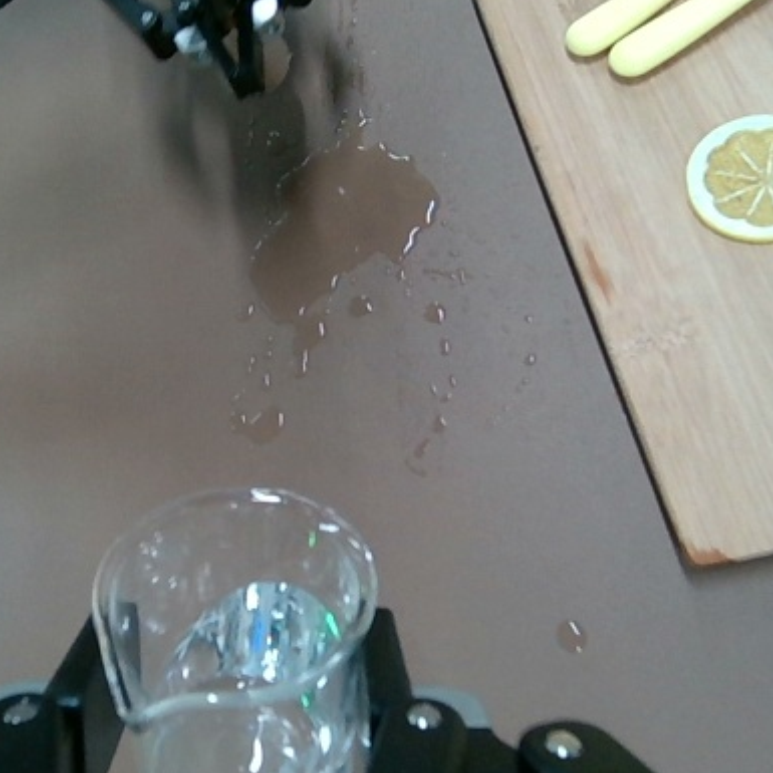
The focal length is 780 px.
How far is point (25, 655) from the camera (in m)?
0.415
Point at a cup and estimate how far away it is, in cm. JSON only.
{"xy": [237, 599], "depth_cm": 16.4}
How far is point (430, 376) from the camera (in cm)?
37.7
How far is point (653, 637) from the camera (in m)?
0.307
